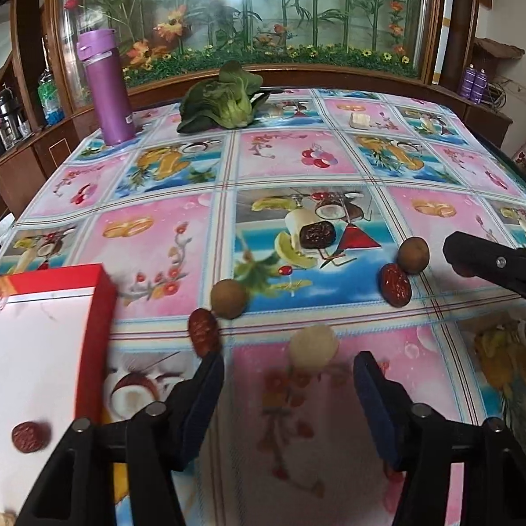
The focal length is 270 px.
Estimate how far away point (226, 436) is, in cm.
11.8
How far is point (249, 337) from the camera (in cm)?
15.1
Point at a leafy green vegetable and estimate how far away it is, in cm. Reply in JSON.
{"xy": [220, 102], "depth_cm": 29.1}
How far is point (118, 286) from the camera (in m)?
0.171
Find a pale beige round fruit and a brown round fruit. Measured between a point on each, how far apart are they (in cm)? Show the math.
Pale beige round fruit: at (313, 345), depth ≈ 14.2 cm
Brown round fruit: at (228, 296), depth ≈ 14.6 cm
Offset across the image ≈ 5.3 cm
Depth offset = 14.6 - 14.2 = 0.4 cm
Straight-line distance = √(offset across the image² + depth offset²) = √(5.3² + 0.4²) = 5.3 cm
